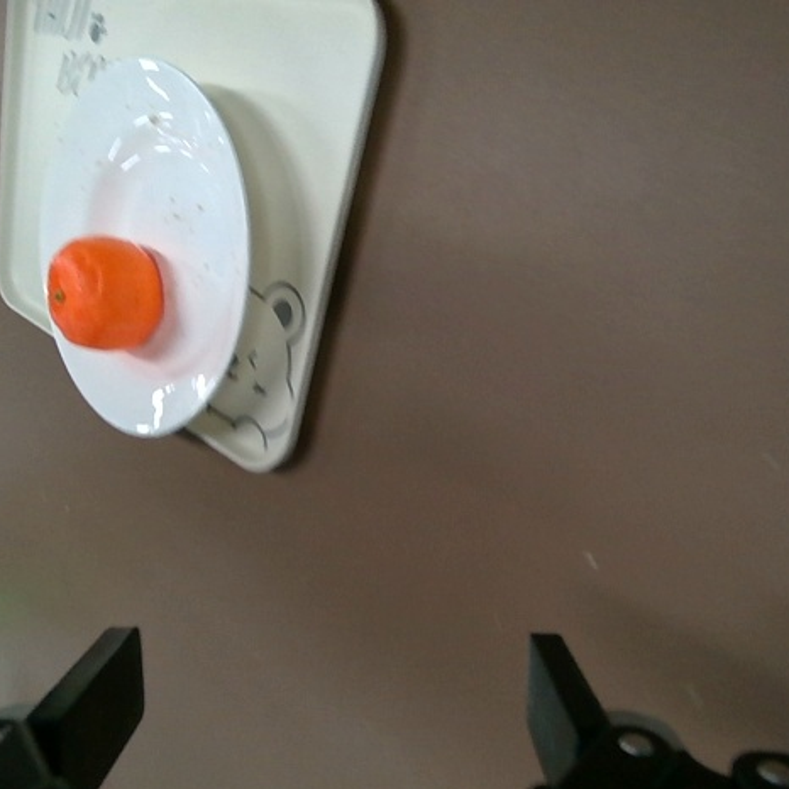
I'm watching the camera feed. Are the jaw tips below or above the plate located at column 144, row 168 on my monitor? below
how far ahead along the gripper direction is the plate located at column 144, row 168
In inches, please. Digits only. 10.9
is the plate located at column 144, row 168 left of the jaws yes
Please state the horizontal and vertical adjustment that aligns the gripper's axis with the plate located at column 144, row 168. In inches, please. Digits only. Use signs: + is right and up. [-5.5, 7.2]
